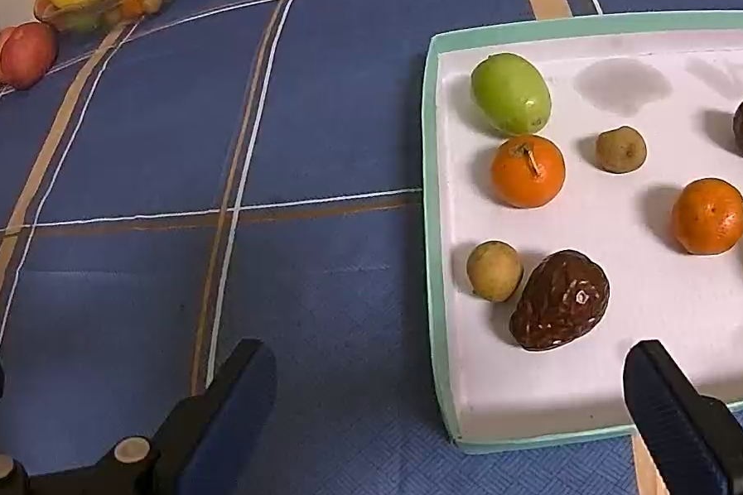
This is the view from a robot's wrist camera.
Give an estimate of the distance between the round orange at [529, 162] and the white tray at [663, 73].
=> 13.3cm.
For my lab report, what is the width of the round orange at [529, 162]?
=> 3.5cm.
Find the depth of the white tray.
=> 29.1cm.
